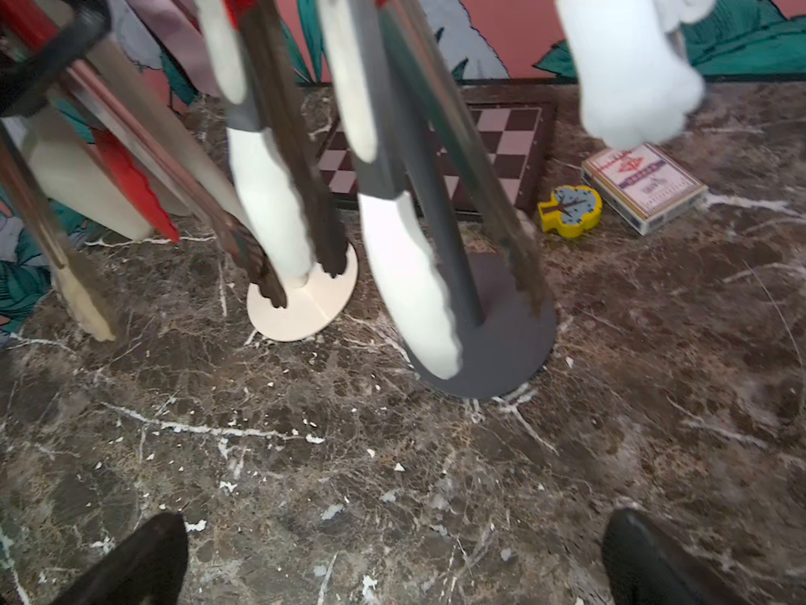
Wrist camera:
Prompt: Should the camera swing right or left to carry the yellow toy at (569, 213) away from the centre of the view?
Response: left

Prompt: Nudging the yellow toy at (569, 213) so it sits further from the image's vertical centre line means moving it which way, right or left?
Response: right

